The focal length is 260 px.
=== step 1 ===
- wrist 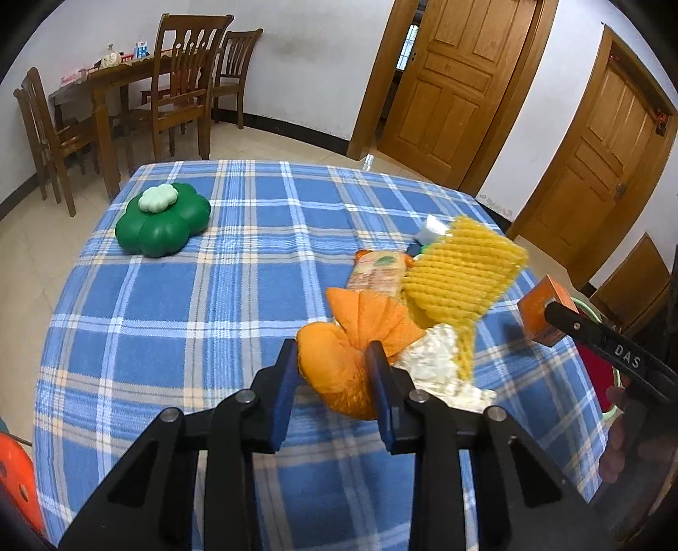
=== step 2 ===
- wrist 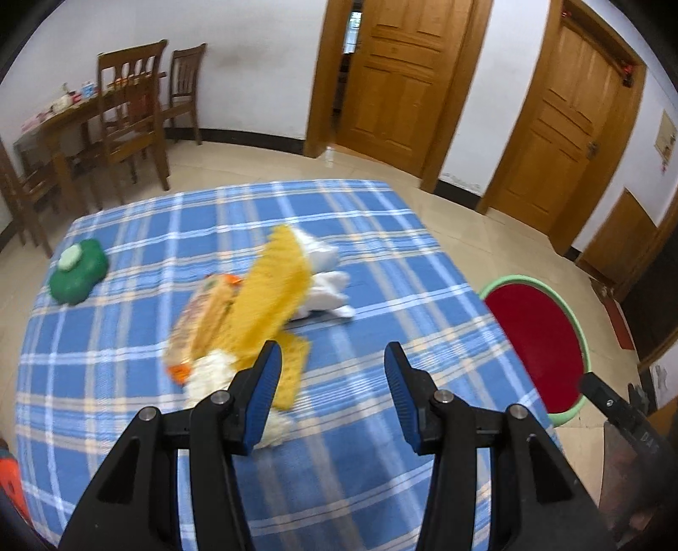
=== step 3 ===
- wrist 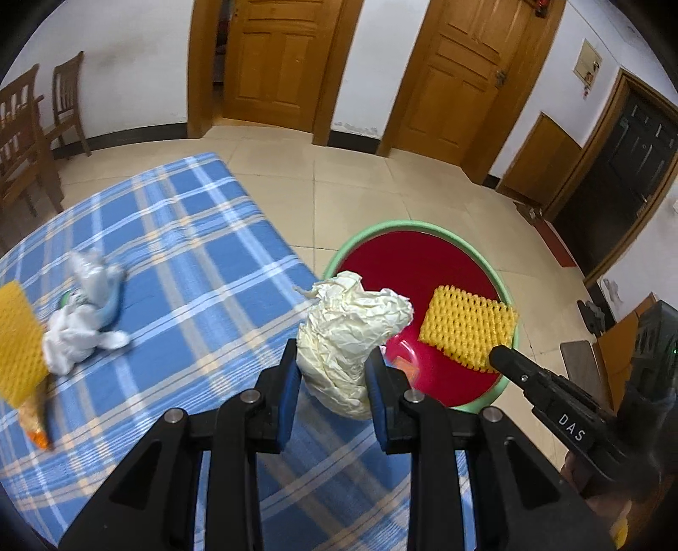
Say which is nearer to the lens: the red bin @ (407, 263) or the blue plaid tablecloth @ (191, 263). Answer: The blue plaid tablecloth
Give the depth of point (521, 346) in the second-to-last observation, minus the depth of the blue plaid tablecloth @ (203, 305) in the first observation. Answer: 9.5 inches
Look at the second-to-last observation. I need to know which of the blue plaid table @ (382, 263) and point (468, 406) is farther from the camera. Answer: The blue plaid table @ (382, 263)
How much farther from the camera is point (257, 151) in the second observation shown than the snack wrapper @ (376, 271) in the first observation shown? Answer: 62.3 inches
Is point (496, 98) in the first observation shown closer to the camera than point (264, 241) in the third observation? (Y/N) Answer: N
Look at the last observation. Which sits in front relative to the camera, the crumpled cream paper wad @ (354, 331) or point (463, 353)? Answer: The crumpled cream paper wad @ (354, 331)
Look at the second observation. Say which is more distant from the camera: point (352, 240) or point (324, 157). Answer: Point (324, 157)
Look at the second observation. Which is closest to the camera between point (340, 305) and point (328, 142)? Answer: Point (340, 305)
